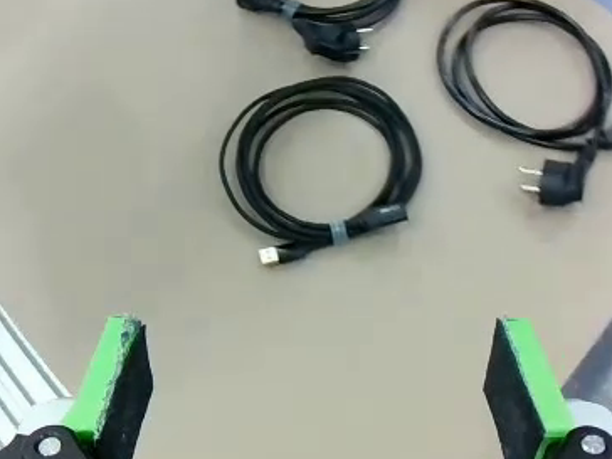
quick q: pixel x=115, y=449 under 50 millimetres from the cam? no
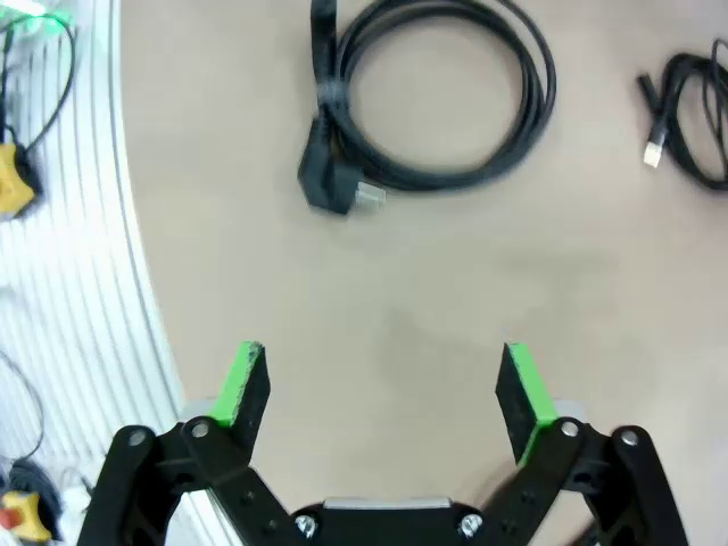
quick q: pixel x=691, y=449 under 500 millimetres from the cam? yes
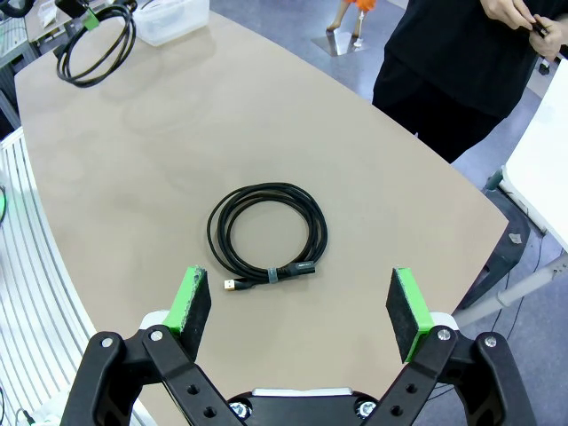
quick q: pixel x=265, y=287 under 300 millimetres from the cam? no
